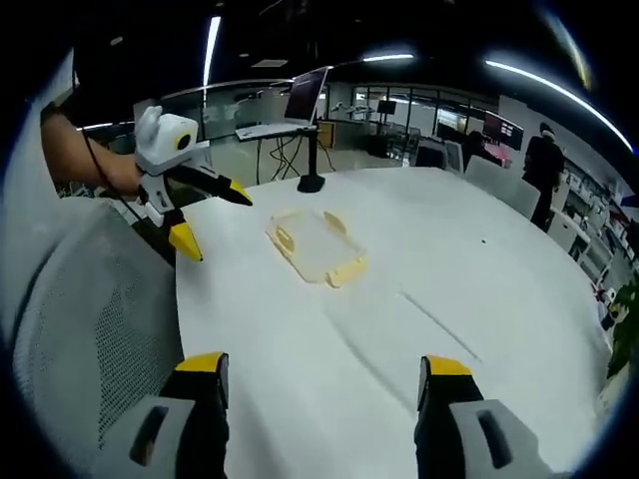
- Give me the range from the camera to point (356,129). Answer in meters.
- 3.916 meters
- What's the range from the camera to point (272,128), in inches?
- 26.3 inches
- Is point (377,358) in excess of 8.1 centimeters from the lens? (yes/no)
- Yes
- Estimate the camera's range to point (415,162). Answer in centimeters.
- 299.8 centimeters
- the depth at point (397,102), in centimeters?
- 374.1 centimeters
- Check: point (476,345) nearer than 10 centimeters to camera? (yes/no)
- No
